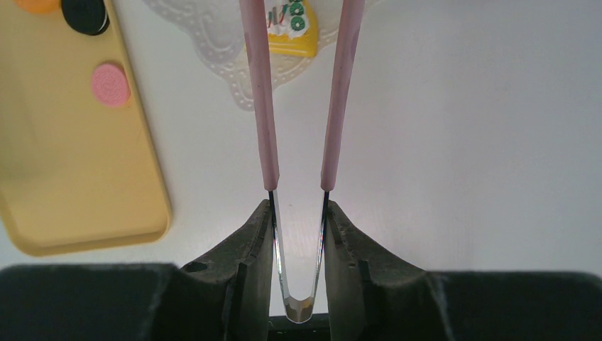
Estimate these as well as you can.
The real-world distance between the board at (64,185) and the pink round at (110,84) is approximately 6 in.
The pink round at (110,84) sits 13 in from the camera.
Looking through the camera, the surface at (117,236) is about 15 in away.
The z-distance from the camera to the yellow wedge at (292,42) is 10 in.
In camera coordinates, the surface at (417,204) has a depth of 13 in.
